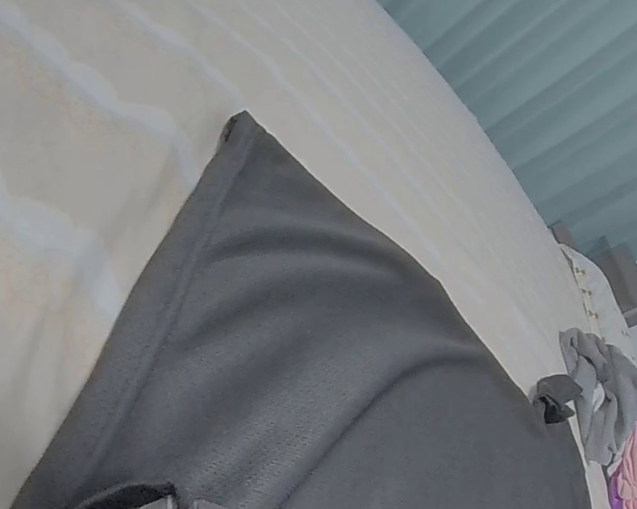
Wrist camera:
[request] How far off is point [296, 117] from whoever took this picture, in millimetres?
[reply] 294
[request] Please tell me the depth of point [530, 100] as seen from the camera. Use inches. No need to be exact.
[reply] 60
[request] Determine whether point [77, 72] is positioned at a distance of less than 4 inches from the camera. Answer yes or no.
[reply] no
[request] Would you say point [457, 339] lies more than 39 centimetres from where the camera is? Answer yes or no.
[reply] no
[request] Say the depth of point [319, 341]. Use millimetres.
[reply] 186
